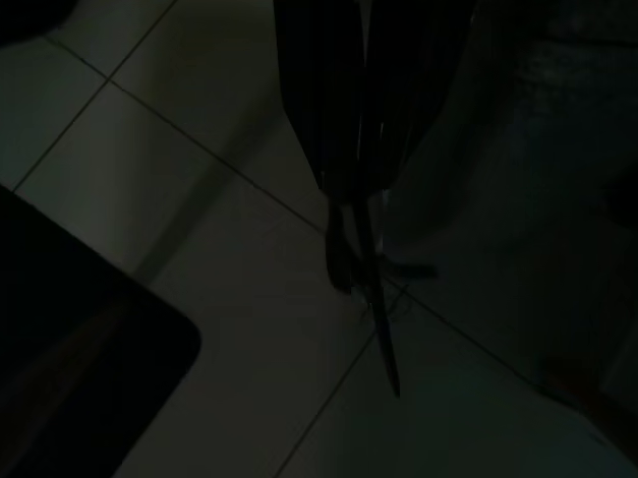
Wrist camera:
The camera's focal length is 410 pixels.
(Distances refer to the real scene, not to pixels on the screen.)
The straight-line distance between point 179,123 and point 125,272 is 25.9cm.
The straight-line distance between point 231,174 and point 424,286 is 35.3cm.
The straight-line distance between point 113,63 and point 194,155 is 19.5cm.
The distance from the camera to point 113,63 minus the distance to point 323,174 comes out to 57.3cm.
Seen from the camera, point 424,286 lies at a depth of 62.6cm.
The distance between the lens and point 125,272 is 67.5cm.
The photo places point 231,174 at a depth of 67.2cm.
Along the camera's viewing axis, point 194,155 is 67.3cm out.
